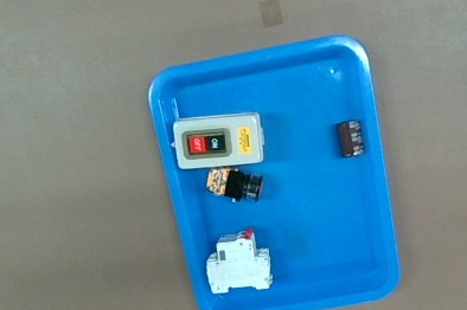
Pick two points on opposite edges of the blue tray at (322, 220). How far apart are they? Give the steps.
True span ≈ 26.2 cm
Edge pixels: (172, 200), (383, 162)
Span in pixels = sqrt((383 - 172)^2 + (200 - 162)^2) = 214 px
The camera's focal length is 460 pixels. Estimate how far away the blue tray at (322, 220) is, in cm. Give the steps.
Depth = focal length * true span / span in pixels = 460 * 26.2 / 214 = 56.3 cm
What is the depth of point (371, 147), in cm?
55.1
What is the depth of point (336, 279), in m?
0.609
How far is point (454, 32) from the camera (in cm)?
54.7
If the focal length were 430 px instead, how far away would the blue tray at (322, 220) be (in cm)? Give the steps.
Depth = focal length * true span / span in pixels = 430 * 26.2 / 214 = 52.6 cm
